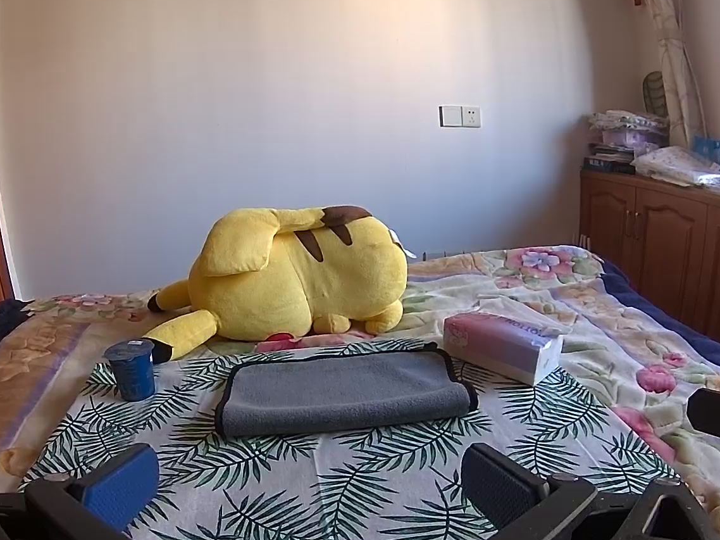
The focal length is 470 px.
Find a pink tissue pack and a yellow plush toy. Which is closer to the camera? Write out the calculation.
Pink tissue pack: at (502, 343), depth ≈ 58.2 cm
Yellow plush toy: at (302, 274), depth ≈ 79.3 cm
Compare the depths: 58.2 < 79.3
Answer: pink tissue pack
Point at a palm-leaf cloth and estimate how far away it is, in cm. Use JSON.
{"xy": [309, 482], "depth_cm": 43.0}
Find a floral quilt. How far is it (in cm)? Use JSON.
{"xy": [656, 356], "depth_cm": 63.8}
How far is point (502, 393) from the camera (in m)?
0.55
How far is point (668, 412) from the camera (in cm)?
49.2
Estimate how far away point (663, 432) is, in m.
0.46
